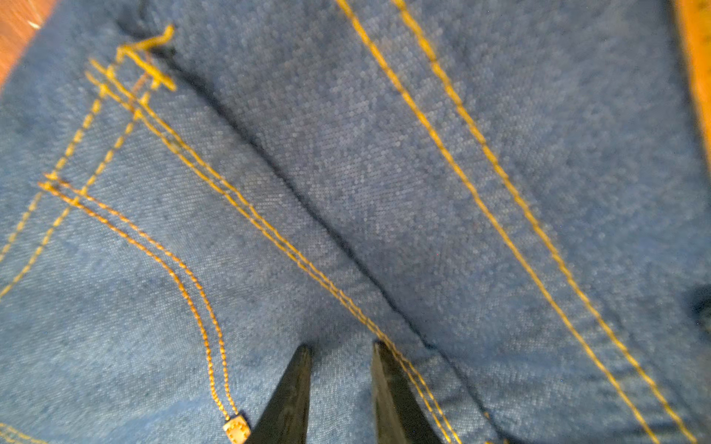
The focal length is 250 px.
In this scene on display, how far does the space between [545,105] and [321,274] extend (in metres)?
0.076

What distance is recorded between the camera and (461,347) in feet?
0.273

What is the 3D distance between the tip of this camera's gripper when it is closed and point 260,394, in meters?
0.033

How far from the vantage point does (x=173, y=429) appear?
103 millimetres

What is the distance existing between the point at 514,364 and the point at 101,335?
14.7 centimetres

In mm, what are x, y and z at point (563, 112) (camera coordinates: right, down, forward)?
(56, -25, 63)

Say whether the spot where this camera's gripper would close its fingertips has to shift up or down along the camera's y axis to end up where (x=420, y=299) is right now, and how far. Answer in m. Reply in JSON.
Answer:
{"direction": "up", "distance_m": 0.026}

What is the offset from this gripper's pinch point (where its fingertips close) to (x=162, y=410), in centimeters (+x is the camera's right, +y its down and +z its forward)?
(-7.2, 2.3, 0.6)

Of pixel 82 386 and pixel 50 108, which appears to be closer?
pixel 50 108

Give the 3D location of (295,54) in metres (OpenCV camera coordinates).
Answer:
(-0.013, -0.041, 0.067)

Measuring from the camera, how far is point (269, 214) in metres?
0.079

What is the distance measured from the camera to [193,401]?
0.099m

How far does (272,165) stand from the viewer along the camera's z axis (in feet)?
0.252

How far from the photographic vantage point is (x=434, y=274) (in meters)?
0.077

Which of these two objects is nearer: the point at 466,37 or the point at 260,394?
the point at 466,37

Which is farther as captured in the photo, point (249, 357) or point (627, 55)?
point (249, 357)

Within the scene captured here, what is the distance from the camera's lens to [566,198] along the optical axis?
0.068 meters

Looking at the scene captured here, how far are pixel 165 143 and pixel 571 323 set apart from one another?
13.4 cm

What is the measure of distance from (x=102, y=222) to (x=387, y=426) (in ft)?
0.357

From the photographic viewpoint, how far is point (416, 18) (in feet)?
0.205

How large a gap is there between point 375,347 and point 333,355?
0.015 metres

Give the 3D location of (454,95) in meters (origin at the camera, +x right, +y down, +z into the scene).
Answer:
(0.030, -0.031, 0.066)

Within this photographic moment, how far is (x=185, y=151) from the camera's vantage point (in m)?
0.076

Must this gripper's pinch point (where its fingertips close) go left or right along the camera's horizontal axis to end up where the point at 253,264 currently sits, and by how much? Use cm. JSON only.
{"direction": "left", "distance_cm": 2.9}

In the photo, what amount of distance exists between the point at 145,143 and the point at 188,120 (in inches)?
0.65
